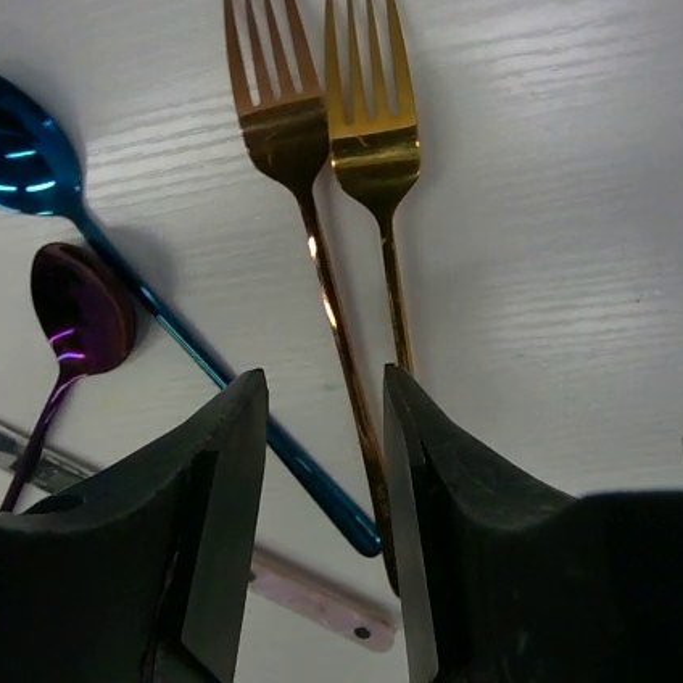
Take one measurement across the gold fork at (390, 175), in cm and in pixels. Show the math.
True span ≈ 2.2 cm
Edges: (339, 179), (419, 173)
Span in pixels = sqrt((419 - 339)^2 + (179 - 173)^2) = 80 px
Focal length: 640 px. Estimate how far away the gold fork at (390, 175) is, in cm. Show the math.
Depth = focal length * true span / span in pixels = 640 * 2.2 / 80 = 17.6 cm
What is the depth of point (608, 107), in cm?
17.7
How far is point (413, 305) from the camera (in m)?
0.200
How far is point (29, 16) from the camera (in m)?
0.188
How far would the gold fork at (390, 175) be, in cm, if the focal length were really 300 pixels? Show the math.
Depth = focal length * true span / span in pixels = 300 * 2.2 / 80 = 8.2 cm
